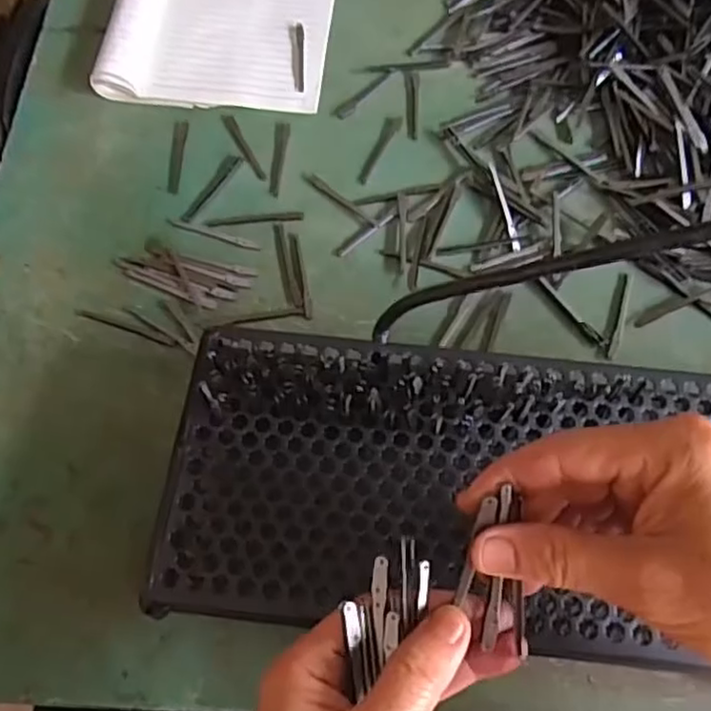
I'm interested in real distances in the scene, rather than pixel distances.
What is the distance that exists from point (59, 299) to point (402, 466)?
26.6 centimetres

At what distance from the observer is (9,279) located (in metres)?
0.460

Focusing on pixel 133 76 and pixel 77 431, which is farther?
pixel 133 76

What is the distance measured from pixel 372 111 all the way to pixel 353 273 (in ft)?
0.475

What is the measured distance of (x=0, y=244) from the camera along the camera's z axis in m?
0.472

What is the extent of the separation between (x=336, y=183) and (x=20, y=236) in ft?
0.735

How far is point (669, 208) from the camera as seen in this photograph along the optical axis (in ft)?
1.515

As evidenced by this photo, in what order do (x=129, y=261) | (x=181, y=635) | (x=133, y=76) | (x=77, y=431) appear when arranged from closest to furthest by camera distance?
(x=181, y=635)
(x=77, y=431)
(x=129, y=261)
(x=133, y=76)

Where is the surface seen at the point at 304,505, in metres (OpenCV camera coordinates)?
(-0.024, 0.072, 0.328)

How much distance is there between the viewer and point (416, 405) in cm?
34.9

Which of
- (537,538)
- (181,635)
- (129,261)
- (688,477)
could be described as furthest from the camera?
(129,261)

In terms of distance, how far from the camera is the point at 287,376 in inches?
13.55

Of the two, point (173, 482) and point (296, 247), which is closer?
point (173, 482)

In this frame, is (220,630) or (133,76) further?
(133,76)

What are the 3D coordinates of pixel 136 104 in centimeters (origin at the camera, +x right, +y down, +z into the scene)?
(-16.7, -19.2, 52.4)

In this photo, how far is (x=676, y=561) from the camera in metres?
0.214

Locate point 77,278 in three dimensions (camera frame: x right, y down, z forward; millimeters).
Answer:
(-188, -52, 463)

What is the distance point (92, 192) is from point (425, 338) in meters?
0.263

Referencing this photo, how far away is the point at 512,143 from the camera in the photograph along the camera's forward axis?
1.653ft

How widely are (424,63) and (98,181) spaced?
26.6cm

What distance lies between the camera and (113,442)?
415 mm

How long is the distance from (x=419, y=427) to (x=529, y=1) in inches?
15.80

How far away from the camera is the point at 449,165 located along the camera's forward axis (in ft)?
1.640
